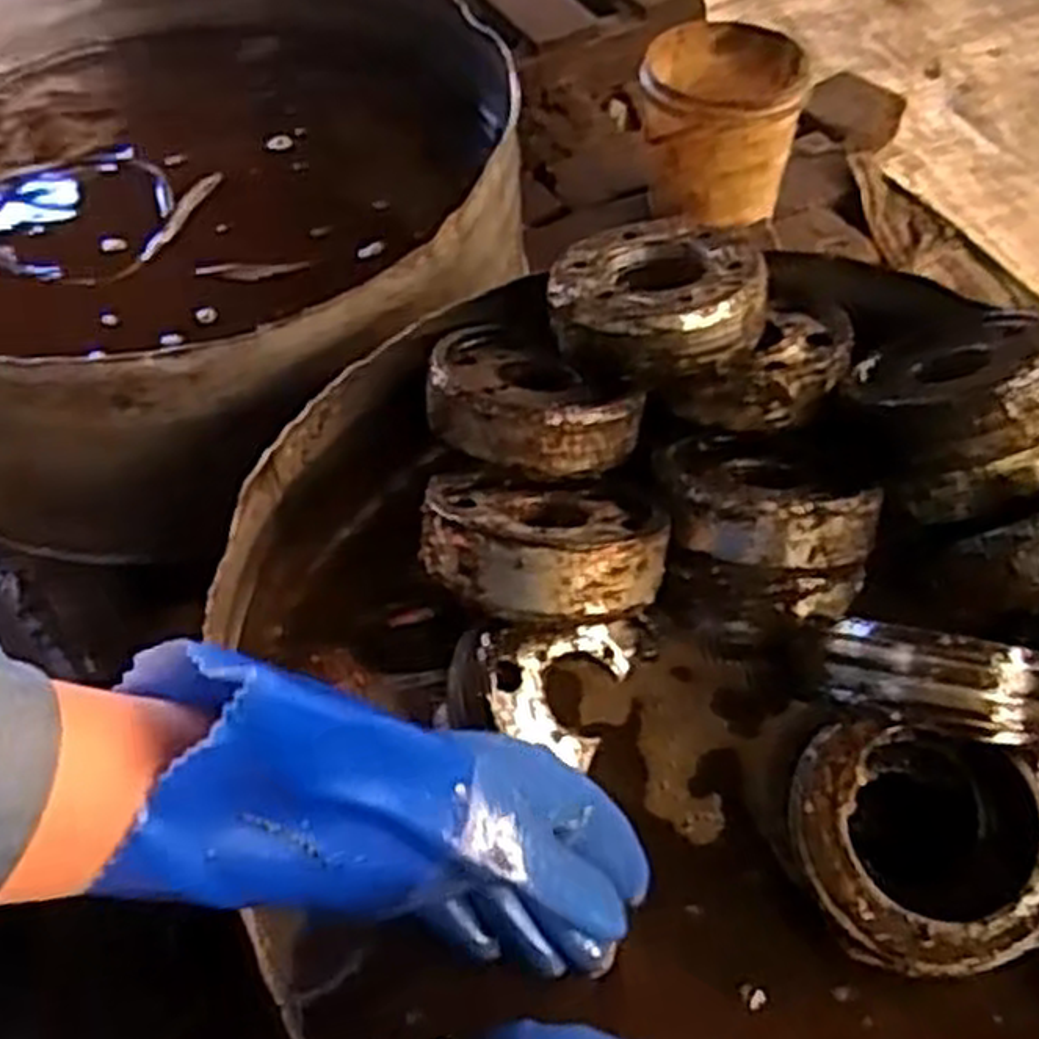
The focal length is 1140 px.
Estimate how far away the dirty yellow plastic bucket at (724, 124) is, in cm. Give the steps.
Opposite edges: (724, 20), (724, 228)
True size ≈ 20.3 cm
Size in the image = 228 − 20 = 208 px
Depth = focal length × true size / size in the image = 1140 × 20.3 / 208 = 111.3 cm
